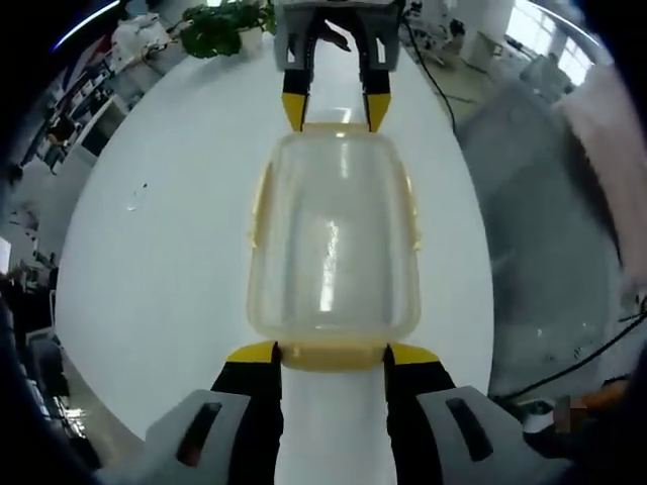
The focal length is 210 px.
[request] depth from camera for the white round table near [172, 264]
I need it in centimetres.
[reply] 24.1 centimetres.
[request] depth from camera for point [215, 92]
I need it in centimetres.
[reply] 40.2 centimetres.
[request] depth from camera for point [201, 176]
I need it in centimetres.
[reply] 29.0 centimetres.
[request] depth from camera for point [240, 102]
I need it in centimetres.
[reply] 36.2 centimetres.
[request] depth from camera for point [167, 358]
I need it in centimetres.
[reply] 19.5 centimetres.
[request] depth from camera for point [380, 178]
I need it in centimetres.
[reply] 22.4 centimetres.
